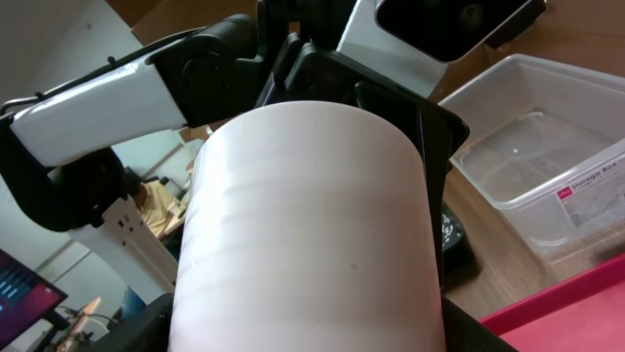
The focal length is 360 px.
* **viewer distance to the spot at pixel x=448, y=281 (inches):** 18
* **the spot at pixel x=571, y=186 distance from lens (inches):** 13
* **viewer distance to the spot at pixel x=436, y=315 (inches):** 3
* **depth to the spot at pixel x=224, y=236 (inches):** 3
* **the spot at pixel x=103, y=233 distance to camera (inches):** 15
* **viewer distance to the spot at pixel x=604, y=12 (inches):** 24
